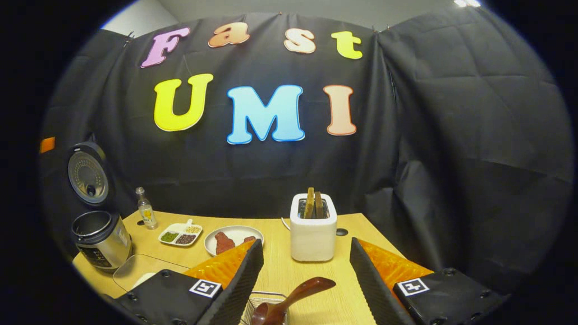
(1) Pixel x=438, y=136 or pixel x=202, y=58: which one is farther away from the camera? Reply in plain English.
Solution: Pixel x=202, y=58.
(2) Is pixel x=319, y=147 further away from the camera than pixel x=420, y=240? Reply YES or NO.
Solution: YES
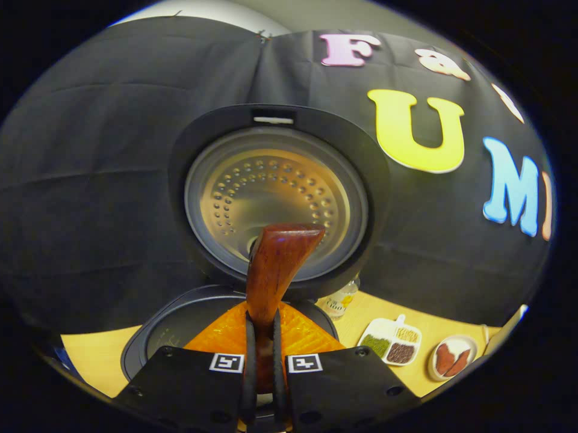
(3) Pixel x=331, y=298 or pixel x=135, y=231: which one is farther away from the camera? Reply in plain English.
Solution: Pixel x=135, y=231.
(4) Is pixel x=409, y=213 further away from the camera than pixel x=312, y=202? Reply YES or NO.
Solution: YES
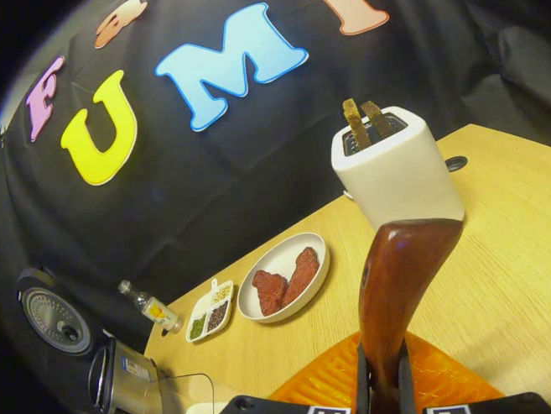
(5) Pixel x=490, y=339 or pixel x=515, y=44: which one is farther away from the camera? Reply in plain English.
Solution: Pixel x=515, y=44.
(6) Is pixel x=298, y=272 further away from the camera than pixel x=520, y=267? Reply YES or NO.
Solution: YES
